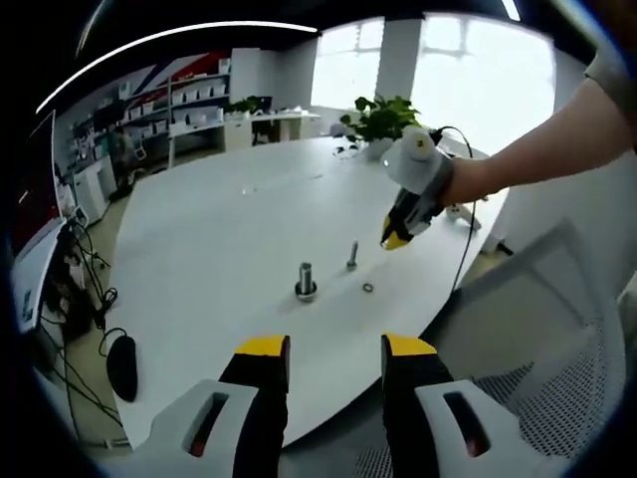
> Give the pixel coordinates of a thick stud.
(305, 280)
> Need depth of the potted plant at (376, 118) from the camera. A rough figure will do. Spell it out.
eighty-seven centimetres
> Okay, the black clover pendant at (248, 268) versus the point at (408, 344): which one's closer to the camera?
not found
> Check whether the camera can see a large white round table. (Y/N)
Y
